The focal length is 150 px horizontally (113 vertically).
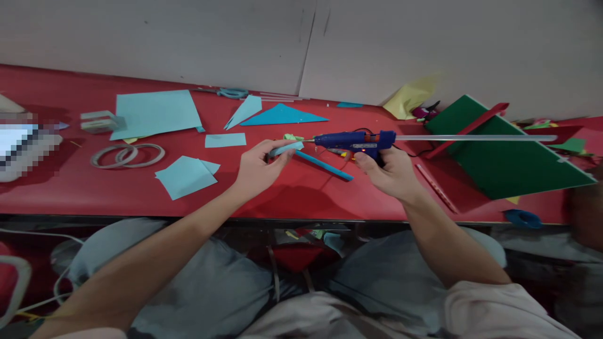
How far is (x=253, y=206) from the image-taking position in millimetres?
303

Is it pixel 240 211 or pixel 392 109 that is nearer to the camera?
pixel 240 211

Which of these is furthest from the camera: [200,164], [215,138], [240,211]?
[215,138]

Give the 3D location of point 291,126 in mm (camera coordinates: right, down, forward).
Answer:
(-11, -198, 496)

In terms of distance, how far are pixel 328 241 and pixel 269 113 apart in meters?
0.987

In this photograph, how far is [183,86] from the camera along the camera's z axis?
0.592 m

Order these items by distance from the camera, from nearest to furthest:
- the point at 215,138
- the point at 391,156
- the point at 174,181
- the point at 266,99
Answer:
the point at 391,156 < the point at 174,181 < the point at 215,138 < the point at 266,99

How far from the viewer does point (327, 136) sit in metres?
0.212

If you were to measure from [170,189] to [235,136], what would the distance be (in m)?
0.239

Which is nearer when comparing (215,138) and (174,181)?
(174,181)

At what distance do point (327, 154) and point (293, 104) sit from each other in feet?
1.083

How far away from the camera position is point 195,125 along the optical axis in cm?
43.4

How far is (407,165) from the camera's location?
0.207 metres

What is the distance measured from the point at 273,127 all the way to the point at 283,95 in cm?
24.0

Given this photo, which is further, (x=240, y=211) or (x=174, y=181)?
(x=174, y=181)

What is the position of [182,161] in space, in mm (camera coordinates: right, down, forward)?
(-272, -31, 362)

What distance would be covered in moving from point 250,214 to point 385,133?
28.3 centimetres

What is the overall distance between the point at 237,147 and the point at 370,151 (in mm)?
335

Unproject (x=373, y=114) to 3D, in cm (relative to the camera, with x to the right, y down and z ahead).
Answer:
(32.1, -30.3, 60.1)

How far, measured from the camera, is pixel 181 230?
19.7 centimetres

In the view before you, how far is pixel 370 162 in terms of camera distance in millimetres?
208

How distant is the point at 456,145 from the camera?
500 mm

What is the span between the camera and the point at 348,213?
32.0 cm
